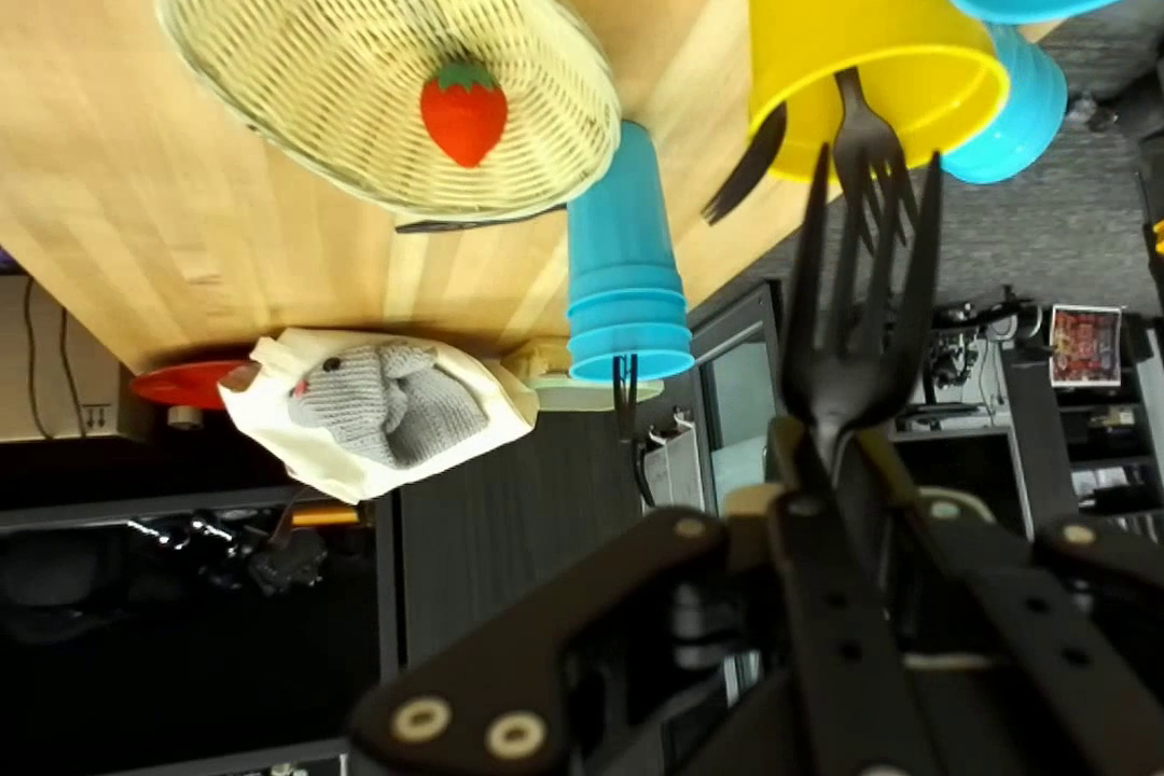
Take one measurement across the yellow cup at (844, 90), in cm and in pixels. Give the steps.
Actual size ≈ 8.3 cm
Edge pixels: (751, 90), (1008, 90)
Size in pixels = 1008 - 751 = 257 px
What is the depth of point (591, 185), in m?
0.47
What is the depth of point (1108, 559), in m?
0.11
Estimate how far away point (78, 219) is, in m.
0.50
